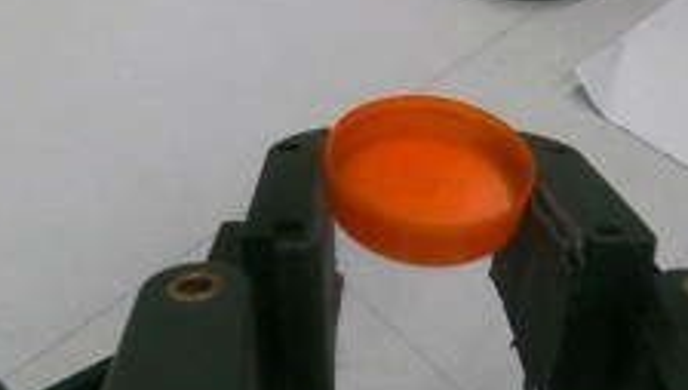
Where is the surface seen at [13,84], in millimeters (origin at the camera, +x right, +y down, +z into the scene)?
(-105, -35, 220)

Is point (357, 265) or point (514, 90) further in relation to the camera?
point (514, 90)

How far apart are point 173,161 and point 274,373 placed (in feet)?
0.41

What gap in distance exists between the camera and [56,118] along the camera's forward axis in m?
0.21

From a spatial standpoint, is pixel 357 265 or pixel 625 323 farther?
pixel 357 265

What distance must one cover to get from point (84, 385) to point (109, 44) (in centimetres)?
17.7

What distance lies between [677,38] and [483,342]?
138 millimetres

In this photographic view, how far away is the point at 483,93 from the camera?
213 millimetres

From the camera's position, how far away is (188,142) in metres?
0.20

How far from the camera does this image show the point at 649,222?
179mm

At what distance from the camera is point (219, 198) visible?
18.9cm

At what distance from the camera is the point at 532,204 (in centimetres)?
9.8

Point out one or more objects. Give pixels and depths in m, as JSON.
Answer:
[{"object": "orange cap", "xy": [428, 182], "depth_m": 0.104}]

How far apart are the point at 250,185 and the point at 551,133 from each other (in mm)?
91

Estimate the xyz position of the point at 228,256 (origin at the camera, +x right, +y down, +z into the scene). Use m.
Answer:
(-0.015, 0.008, 0.091)

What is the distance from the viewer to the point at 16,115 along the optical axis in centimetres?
21.1

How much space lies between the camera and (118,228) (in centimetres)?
18.3

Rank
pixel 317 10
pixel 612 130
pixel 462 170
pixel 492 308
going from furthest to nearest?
pixel 317 10 > pixel 612 130 > pixel 492 308 > pixel 462 170
